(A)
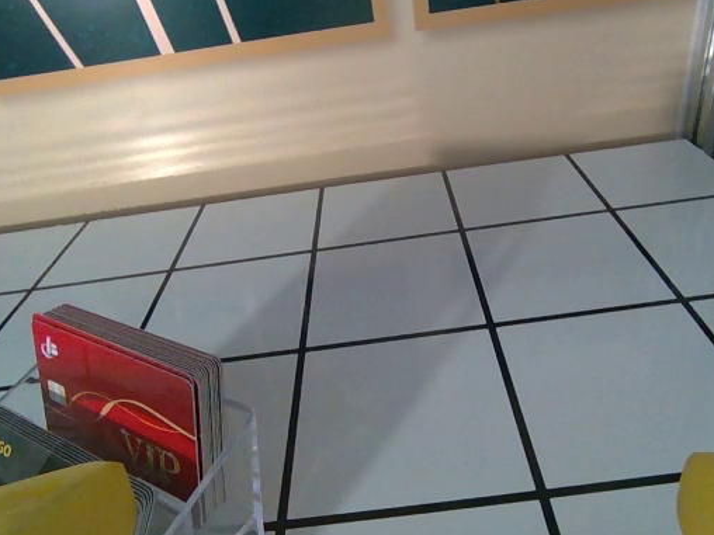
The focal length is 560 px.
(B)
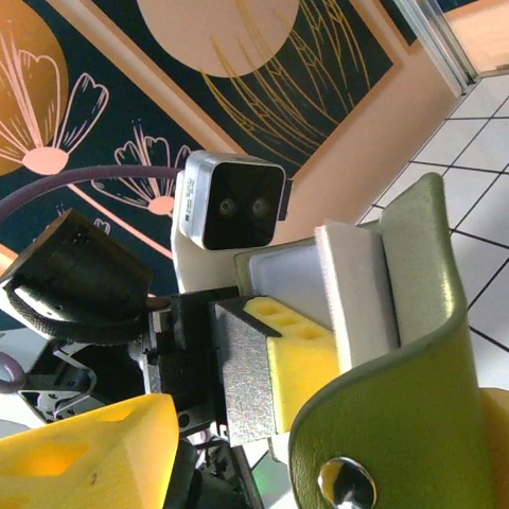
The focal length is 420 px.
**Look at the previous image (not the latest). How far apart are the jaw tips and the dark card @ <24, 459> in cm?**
Estimated at 15 centimetres.

